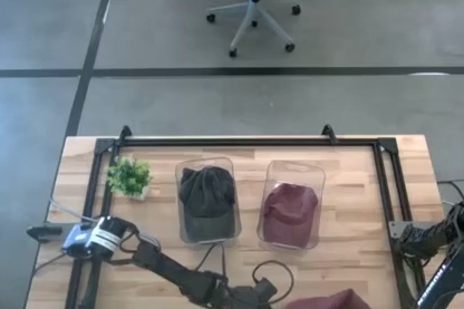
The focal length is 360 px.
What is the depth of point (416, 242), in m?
0.88
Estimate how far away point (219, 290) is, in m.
0.80
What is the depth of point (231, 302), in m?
0.75
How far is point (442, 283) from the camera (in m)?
0.63
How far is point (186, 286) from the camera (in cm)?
78.0
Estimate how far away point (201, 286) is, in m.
0.80
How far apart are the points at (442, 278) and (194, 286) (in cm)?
49.0
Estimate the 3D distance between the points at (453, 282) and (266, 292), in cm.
39.0
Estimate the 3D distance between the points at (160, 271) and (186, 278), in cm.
7.5
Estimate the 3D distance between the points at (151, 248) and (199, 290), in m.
0.16
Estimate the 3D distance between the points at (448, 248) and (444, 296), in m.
0.09
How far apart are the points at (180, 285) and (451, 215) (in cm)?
56.2
